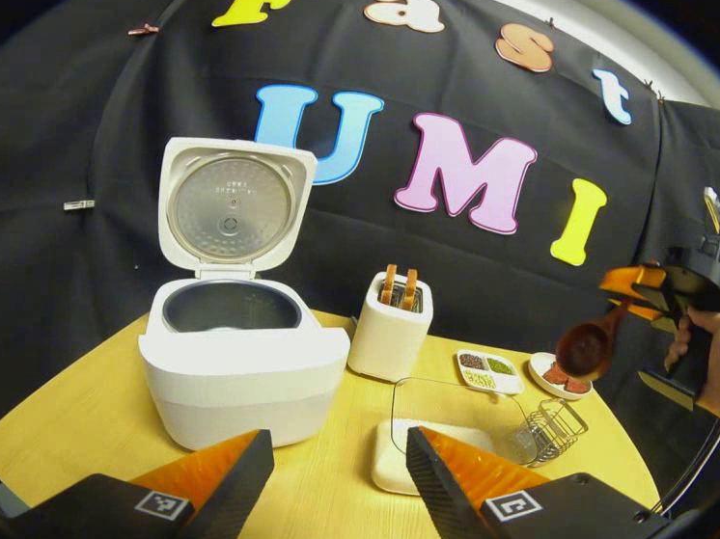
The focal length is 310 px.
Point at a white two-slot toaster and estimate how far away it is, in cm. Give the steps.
Position in the image: (390, 336)
Edges: (360, 313), (425, 335)
Size in the image = sqrt((425 - 360)**2 + (335 - 313)**2) = 69 px
Physical size ~ 12.1 cm
Distance = focal length * physical size / size in the image = 310 * 12.1 / 69 = 54.4 cm
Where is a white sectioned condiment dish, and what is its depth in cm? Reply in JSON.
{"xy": [485, 371], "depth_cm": 61.4}
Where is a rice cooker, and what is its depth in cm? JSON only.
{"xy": [243, 374], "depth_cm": 26.2}
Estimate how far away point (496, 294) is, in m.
0.791
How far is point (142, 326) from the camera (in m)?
0.581
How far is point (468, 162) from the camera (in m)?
0.675
